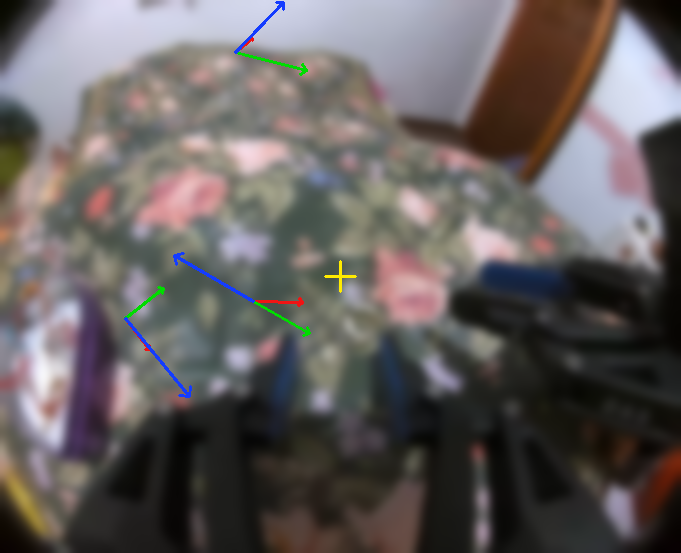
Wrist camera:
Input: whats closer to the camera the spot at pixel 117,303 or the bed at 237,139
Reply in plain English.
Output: The spot at pixel 117,303, I think.
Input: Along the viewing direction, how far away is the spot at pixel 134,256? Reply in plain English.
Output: 12.1 cm, roughly.
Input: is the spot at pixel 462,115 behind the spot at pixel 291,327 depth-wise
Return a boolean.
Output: True
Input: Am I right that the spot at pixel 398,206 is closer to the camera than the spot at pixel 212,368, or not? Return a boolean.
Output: False
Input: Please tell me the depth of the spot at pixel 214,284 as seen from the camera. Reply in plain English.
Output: Maybe 12.9 cm.
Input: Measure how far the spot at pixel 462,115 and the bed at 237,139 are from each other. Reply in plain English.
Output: I get 232.0 cm.
